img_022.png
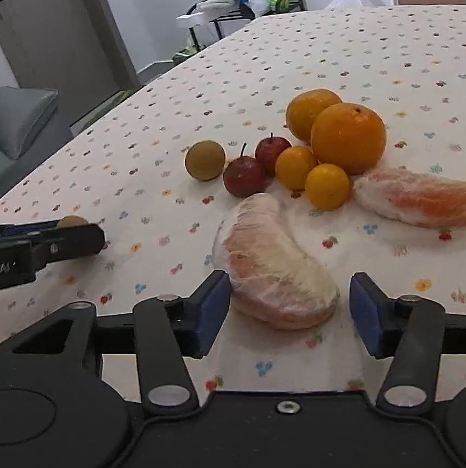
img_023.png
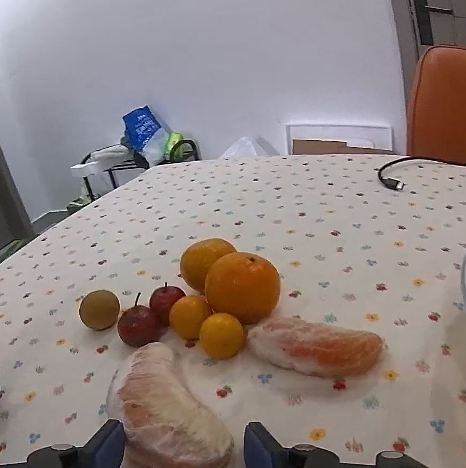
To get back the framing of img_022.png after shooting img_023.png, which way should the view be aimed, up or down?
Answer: down
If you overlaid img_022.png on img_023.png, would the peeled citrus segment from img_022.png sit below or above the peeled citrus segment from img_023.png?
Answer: above
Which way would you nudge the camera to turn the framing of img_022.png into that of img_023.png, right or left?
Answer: right
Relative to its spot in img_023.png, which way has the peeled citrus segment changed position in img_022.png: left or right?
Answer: right
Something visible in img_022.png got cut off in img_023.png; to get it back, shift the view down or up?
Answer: down
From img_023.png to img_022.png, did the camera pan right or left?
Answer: left
